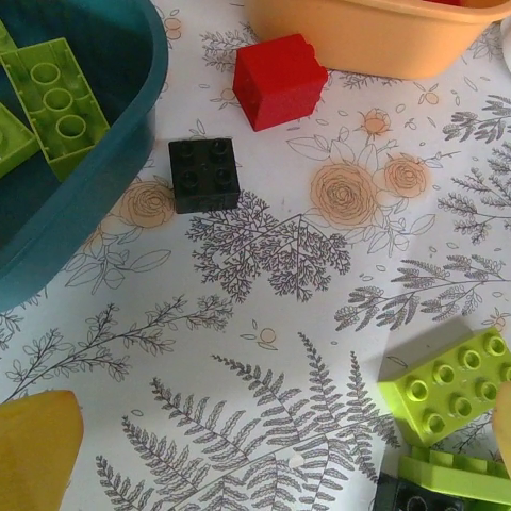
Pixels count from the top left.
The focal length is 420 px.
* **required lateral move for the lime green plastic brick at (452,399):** right
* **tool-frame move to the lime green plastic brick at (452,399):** right by 3.1 inches; down by 2.8 inches; forward by 2.9 inches
